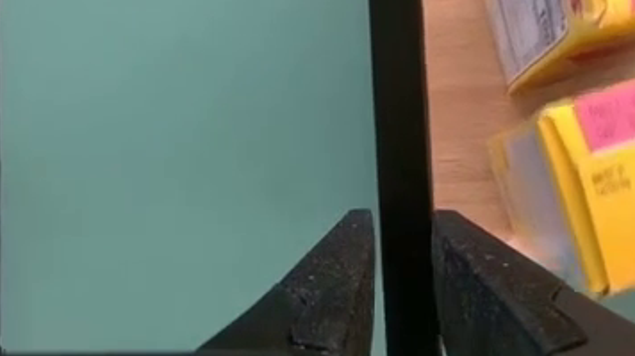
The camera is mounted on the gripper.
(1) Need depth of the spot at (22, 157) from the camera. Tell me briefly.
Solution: I'd say 31.6 centimetres.
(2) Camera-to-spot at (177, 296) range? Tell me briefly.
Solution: Approximately 30.4 centimetres.
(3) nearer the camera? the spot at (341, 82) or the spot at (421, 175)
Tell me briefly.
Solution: The closer one is the spot at (421, 175).
